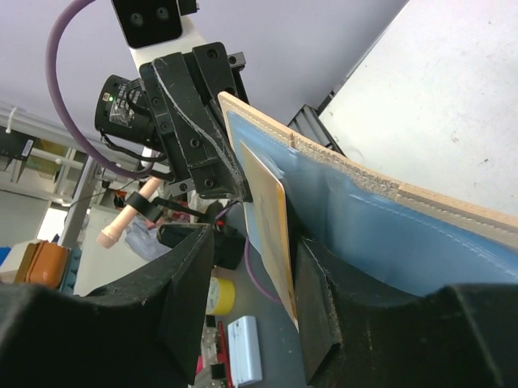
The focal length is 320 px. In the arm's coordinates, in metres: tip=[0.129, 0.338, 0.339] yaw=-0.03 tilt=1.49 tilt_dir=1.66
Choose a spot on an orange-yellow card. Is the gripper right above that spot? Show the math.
Orange-yellow card: pixel (267, 210)
Spot straight below the gripper: right of the image
Offset right in the image ≈ 0.006 m (measured in the arm's xy plane; from this camera angle, the point appears left of the landing spot)
Offset up in the image ≈ 0.011 m
Image right, in the arm's axes = (cos(yaw), sin(yaw)) = (cos(-0.03), sin(-0.03)) = (1.000, -0.030)
Image up, in the arm's axes = (-sin(yaw), cos(yaw)) = (0.030, 1.000)
Move = offset right × image right + offset up × image up = 0.006 × (1.000, -0.030) + 0.011 × (0.030, 1.000) = (0.006, 0.011) m
New position = tip + move = (0.129, 0.338) + (0.006, 0.011) = (0.135, 0.349) m
Distance to move = √(0.006² + 0.011²) = 0.013 m
Lined up (within 0.02 m)? 0.013 < 0.02, so yes
